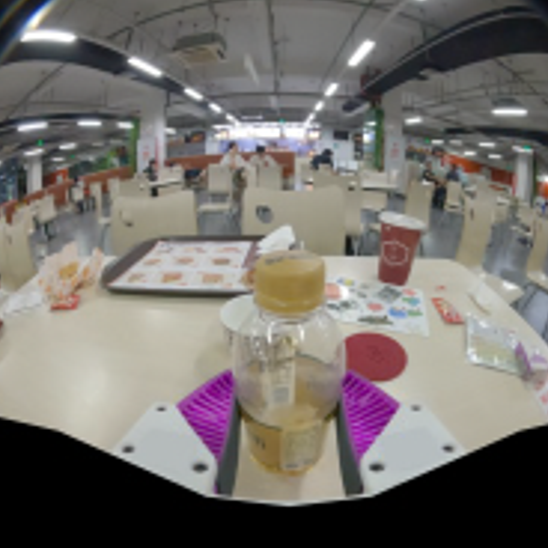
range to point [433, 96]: 443 centimetres
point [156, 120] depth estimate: 579 centimetres
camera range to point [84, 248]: 284 centimetres
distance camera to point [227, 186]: 372 centimetres
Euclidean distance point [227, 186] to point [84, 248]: 231 centimetres
